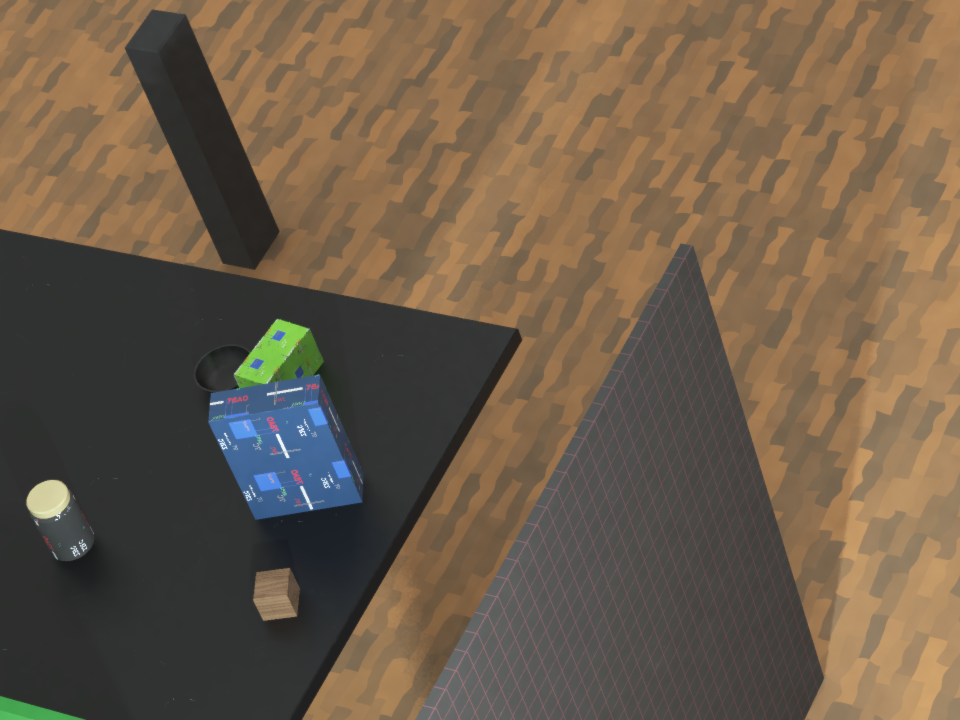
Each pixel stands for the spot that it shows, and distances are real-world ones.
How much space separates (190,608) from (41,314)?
0.728 m

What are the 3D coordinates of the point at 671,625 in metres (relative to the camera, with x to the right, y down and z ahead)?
(0.282, 0.391, 4.807)

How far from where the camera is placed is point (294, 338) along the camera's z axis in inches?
196.12

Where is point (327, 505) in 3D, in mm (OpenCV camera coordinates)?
(-226, 215, 4831)

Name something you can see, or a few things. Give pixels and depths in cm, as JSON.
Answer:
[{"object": "bowl", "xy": [220, 368], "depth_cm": 508.4}, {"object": "jar", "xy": [60, 520], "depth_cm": 482.8}]

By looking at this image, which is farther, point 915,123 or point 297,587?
point 915,123

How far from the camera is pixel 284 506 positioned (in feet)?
15.858

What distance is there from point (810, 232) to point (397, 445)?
1448 millimetres

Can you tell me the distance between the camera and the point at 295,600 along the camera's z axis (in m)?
4.712

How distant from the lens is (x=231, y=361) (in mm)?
5084

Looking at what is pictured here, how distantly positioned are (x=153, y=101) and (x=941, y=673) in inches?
73.03

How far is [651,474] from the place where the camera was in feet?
15.270

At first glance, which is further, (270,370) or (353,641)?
(353,641)

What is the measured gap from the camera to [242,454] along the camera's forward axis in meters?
4.748

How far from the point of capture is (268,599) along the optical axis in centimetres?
468.2

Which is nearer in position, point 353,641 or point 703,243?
point 353,641

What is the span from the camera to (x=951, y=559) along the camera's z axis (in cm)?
548.2

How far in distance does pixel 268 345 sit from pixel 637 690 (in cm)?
78.5
